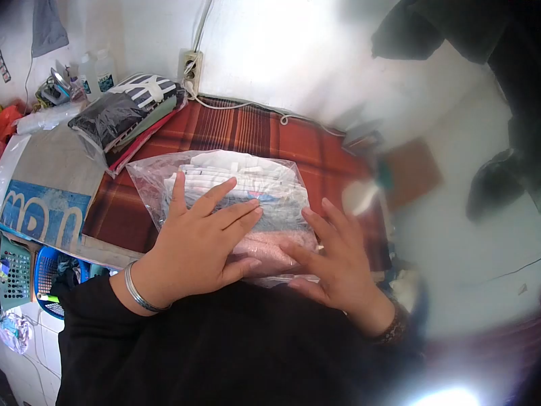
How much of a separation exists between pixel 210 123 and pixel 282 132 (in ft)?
0.878

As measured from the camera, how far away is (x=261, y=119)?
0.748 metres

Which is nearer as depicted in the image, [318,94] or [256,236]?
[256,236]

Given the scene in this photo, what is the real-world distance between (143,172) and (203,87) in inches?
25.90

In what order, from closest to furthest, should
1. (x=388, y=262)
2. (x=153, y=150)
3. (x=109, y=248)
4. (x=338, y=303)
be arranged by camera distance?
(x=338, y=303) < (x=109, y=248) < (x=153, y=150) < (x=388, y=262)

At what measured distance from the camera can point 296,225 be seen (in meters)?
0.277

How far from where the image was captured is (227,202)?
26.9cm

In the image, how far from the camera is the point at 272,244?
0.264 meters

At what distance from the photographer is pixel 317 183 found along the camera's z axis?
71.0 cm

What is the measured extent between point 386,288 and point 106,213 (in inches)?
35.23

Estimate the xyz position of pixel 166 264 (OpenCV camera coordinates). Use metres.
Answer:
(-0.107, 0.064, 0.190)

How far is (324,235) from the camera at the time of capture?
246 mm

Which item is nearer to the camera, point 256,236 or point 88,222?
point 256,236

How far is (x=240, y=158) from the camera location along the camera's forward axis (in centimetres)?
32.4

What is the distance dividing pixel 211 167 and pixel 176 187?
9.6cm

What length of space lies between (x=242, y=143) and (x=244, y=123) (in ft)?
0.309

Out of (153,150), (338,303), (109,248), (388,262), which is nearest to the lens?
(338,303)

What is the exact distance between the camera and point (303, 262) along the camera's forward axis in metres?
0.245

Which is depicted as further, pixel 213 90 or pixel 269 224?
pixel 213 90

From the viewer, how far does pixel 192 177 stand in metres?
0.273

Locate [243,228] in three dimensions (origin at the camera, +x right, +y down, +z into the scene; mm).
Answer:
(-31, 30, 244)

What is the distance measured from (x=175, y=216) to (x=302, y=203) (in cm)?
17.2

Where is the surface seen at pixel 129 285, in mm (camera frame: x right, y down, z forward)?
(-153, 90, 176)
